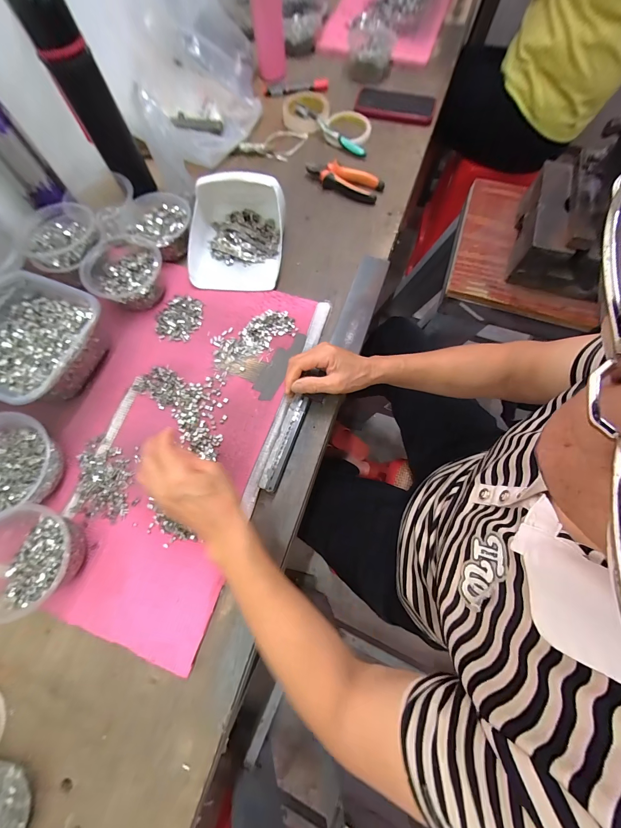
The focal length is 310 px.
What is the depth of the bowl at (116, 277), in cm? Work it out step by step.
Opposite edges: (78, 273), (162, 273)
Physical size across the line of sight ≈ 13.2 cm
Size in the image = 162 − 78 = 84 px
Depth = focal length × physical size / size in the image = 310 × 13.2 / 84 = 48.7 cm
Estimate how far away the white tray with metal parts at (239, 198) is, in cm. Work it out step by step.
Opposite edges: (236, 171), (236, 291)
Physical size across the line of sight ≈ 19.8 cm
Size in the image = 291 − 171 = 120 px
Depth = focal length × physical size / size in the image = 310 × 19.8 / 120 = 51.1 cm
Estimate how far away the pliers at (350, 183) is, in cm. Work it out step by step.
Opposite edges: (307, 165), (378, 193)
Physical size across the line of sight ≈ 14.8 cm
Size in the image = √((378 − 307)² + (193 − 165)²) = 76 px
Depth = focal length × physical size / size in the image = 310 × 14.8 / 76 = 60.4 cm
